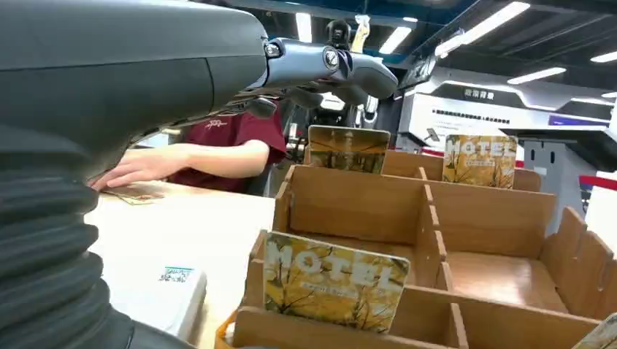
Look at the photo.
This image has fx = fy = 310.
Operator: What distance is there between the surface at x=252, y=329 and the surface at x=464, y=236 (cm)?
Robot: ~17.3cm
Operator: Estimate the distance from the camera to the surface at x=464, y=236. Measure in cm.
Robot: ~22.9cm
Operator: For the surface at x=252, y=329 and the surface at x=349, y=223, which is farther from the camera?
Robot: the surface at x=349, y=223
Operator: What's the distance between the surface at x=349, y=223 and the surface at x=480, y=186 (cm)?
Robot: ~9.6cm
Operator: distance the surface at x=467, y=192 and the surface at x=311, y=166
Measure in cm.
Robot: ~11.2cm
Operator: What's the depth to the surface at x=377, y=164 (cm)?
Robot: ~21.9cm
